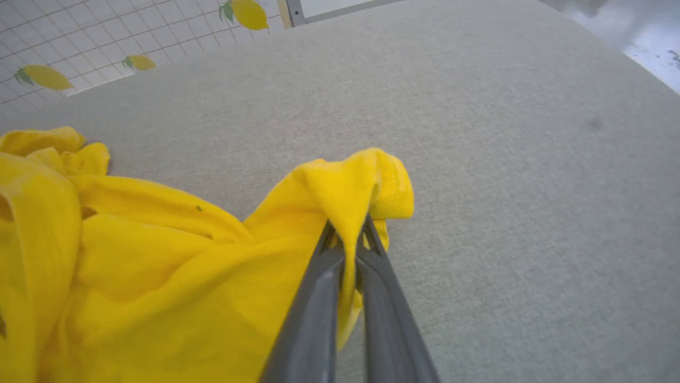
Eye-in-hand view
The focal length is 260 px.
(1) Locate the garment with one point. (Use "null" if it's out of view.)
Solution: (159, 266)
